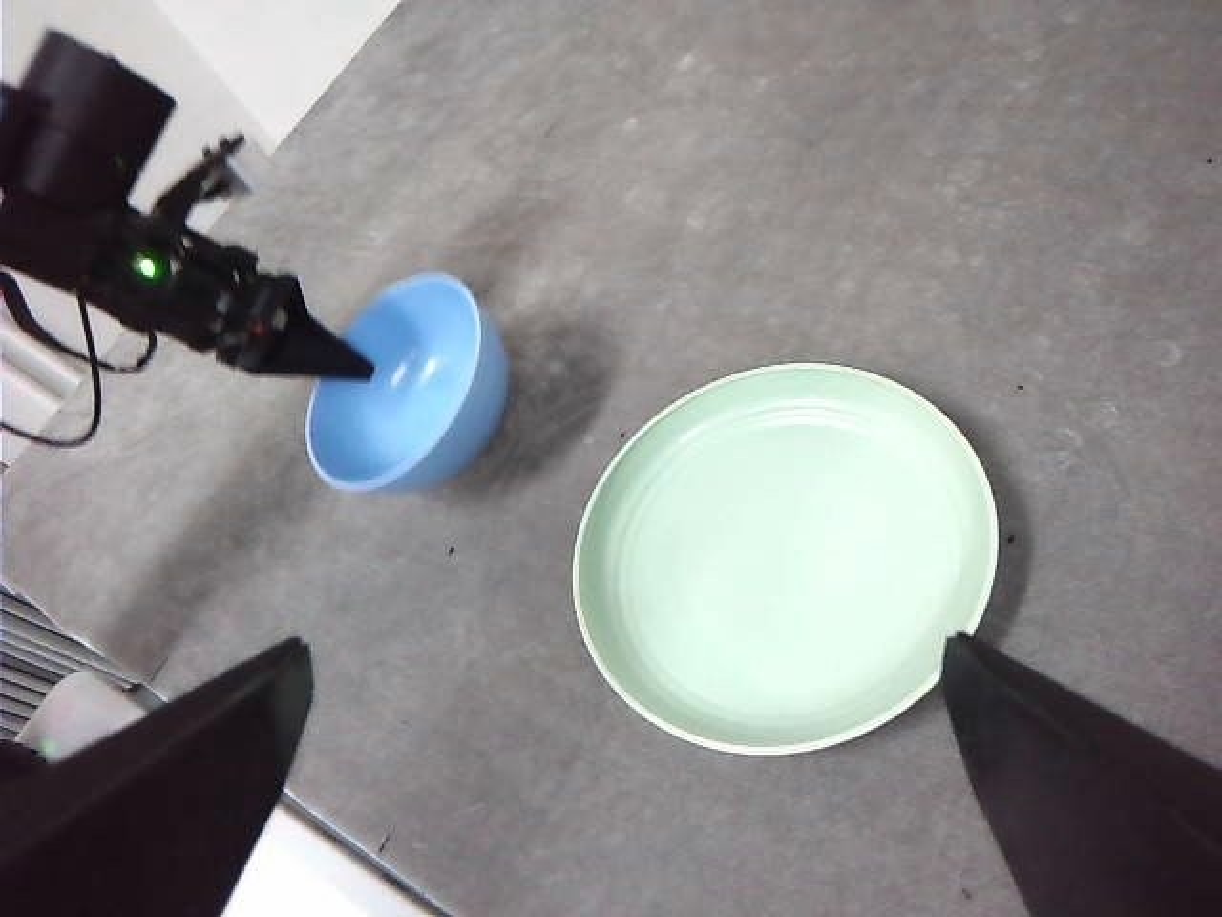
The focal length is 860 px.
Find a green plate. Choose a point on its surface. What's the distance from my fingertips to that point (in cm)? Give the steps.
Where the fingertips would meet: at (633, 662), depth ≈ 12.3 cm
Green plate: at (787, 543), depth ≈ 41.8 cm
Ahead = object depth - fingertip depth = 41.8 - 12.3 = 29.5 cm
Right of the fingertips ≈ 7.7 cm
Down from the fingertips ≈ 1.3 cm
Straight-line distance = √(ahead² + right² + down²) = √(29.5² + 7.7² + 1.3²) = 30.5 cm
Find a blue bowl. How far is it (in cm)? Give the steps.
Location: (396, 430)
Edge pixels: (324, 479), (487, 315)
Apparent size = √((487 - 324)² + (479 - 315)²) = 231 px
True size ≈ 13.2 cm
Distance from the camera = focal length × true size / apparent size = 860 × 13.2 / 231 = 49.1 cm
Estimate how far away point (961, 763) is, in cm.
34.5
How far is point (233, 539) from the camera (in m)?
0.58
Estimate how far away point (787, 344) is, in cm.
48.7
